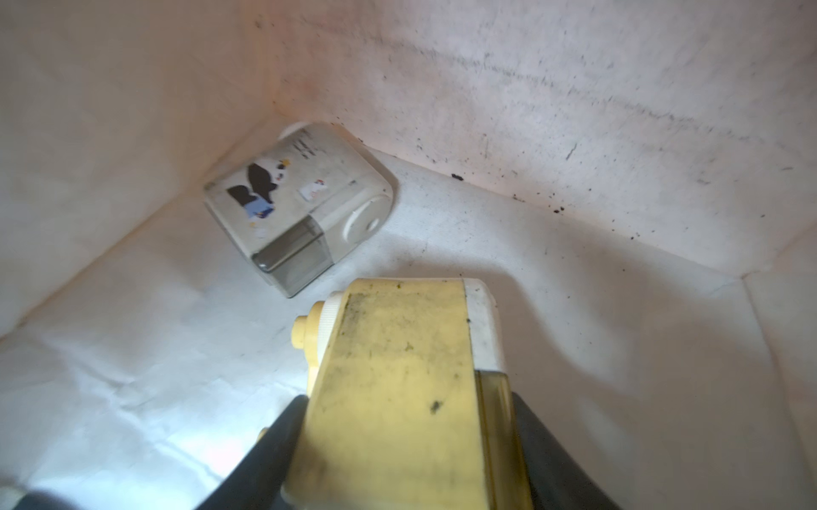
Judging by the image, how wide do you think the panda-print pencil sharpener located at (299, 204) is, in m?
Close to 0.078 metres.
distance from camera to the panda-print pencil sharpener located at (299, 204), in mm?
Looks like 142 millimetres.
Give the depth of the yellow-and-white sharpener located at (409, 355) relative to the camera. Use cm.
Looks like 8.5 centimetres.
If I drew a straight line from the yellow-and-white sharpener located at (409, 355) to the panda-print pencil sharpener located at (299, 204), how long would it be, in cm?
Approximately 9.3 centimetres.
